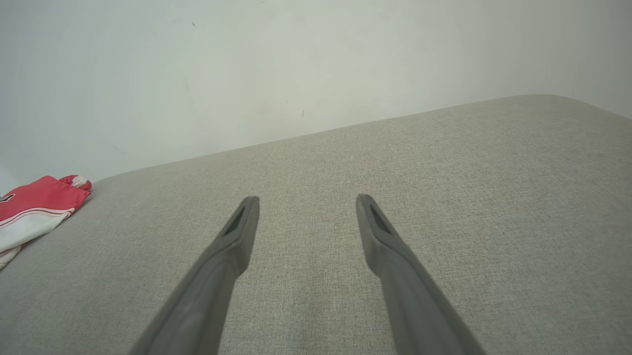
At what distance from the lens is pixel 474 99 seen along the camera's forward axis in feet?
1.792

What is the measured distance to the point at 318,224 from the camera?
0.235 meters

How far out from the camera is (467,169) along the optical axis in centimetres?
24.9

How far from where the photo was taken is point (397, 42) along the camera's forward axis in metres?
0.501

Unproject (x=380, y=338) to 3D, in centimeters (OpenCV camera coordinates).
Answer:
(3.8, 8.9, 15.0)

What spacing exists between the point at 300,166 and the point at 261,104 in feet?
1.128

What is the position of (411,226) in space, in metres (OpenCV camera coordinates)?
(0.079, 0.026, 0.207)

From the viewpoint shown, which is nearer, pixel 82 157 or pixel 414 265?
pixel 414 265

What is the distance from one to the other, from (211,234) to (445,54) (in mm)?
571

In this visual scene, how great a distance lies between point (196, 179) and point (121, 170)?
0.565 metres

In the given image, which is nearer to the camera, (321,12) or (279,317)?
(279,317)

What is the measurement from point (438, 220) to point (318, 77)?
18.36 inches

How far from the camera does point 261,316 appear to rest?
7.04 inches

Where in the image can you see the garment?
(34, 212)

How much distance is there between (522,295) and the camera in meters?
0.149

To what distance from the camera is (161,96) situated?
607 mm

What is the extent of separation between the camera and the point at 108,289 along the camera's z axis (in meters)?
0.233

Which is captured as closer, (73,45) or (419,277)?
(419,277)
